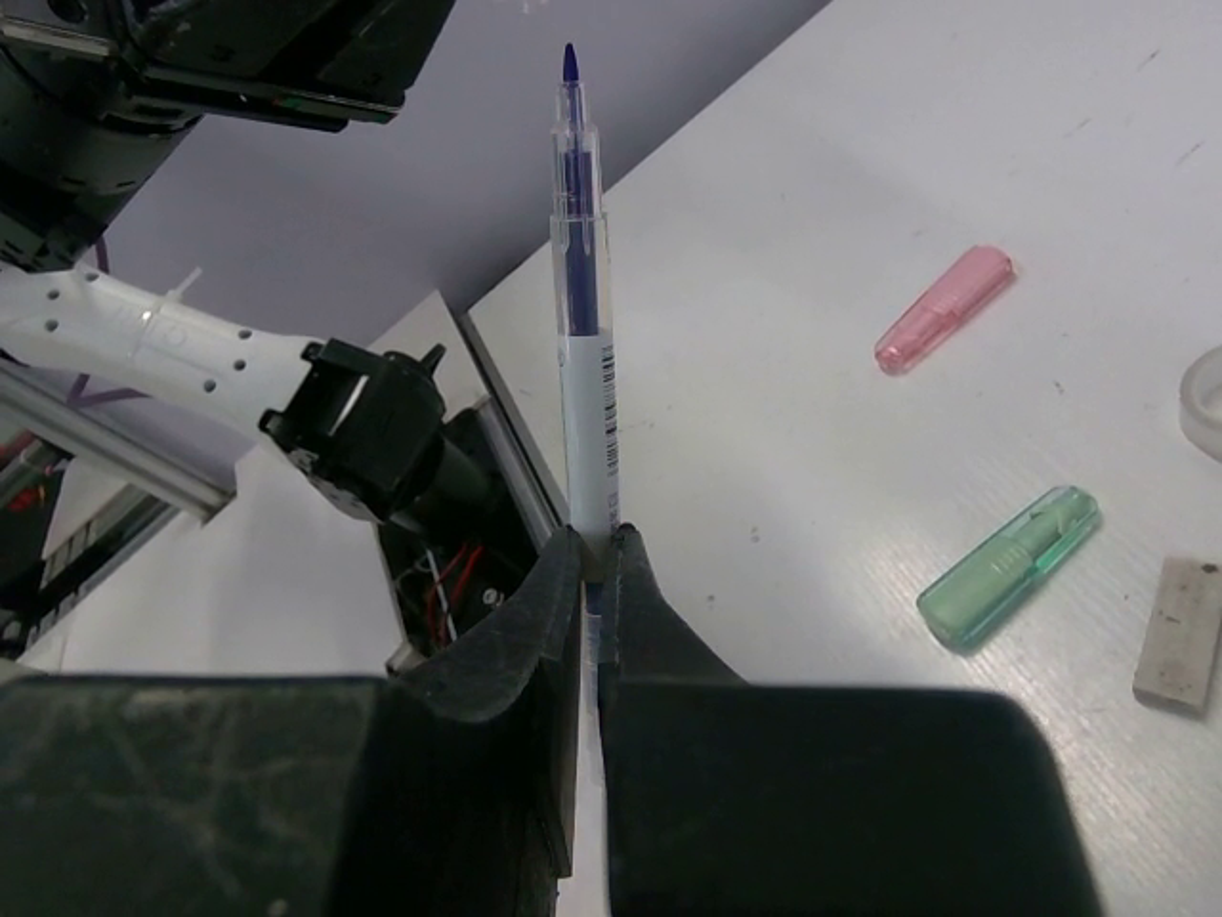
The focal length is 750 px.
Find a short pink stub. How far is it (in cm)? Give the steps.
Position in the image: (944, 310)
Edges: (879, 364), (1005, 253)
Apparent size = sqrt((1005 - 879)^2 + (364 - 253)^2) = 168 px
Actual size ≈ 8.6 cm
Depth = focal length * actual size / apparent size = 750 * 8.6 / 168 = 38.4 cm
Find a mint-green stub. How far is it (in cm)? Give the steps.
Position in the image: (1005, 566)
Edges: (933, 634), (1087, 494)
Apparent size = sqrt((1087 - 933)^2 + (634 - 494)^2) = 208 px
Actual size ≈ 8.6 cm
Depth = focal length * actual size / apparent size = 750 * 8.6 / 208 = 31.0 cm
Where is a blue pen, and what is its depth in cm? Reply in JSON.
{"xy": [583, 325], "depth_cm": 12.7}
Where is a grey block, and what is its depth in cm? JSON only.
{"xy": [1177, 633], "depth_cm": 26.4}
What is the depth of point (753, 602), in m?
0.37
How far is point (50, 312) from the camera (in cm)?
40.9
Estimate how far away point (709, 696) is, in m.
0.04
